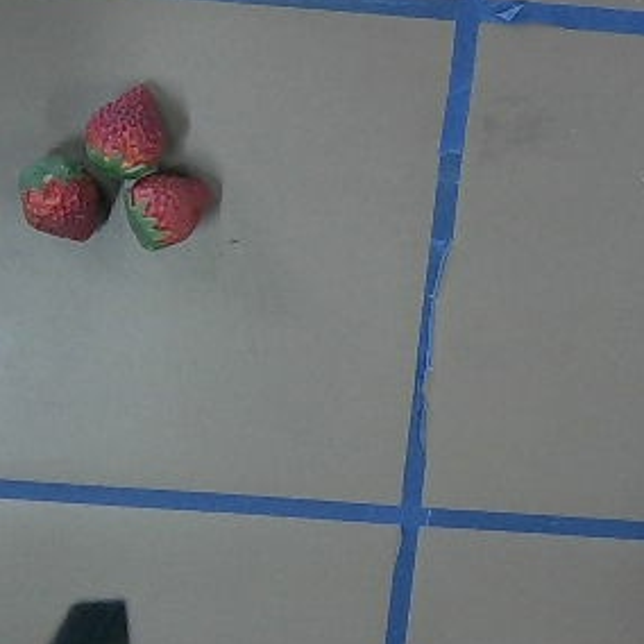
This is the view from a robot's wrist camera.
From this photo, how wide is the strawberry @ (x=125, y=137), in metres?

around 0.034m

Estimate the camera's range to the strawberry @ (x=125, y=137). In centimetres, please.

around 42.9cm

